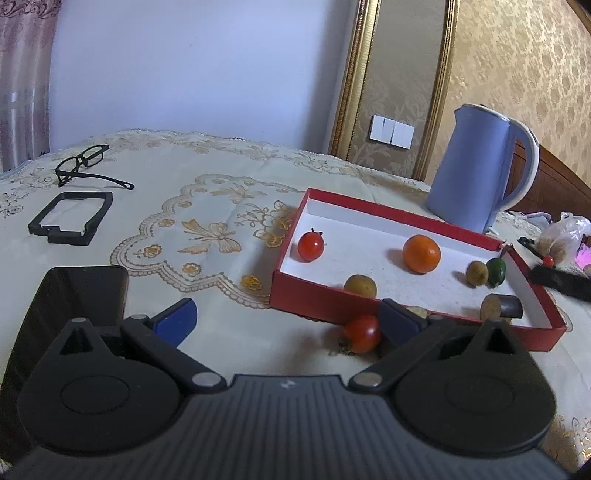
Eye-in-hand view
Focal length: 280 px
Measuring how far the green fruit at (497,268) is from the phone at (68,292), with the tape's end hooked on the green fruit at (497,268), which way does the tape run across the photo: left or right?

left

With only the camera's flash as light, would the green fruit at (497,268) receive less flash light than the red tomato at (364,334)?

yes

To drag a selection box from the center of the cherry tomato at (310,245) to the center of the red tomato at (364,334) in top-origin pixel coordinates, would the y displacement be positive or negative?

positive

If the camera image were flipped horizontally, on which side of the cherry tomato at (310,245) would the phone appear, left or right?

right

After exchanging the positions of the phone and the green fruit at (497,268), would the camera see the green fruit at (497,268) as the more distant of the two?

no

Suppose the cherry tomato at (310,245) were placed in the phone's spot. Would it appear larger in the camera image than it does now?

yes

